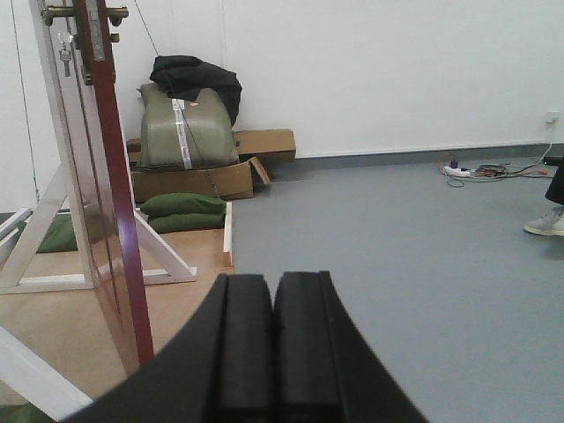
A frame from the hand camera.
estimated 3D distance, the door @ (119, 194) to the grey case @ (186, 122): 1.89 m
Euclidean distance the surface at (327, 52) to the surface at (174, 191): 1.50 m
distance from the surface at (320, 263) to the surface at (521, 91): 2.50 m
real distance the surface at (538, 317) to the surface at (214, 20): 2.60 m
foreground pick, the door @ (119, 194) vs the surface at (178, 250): the door @ (119, 194)
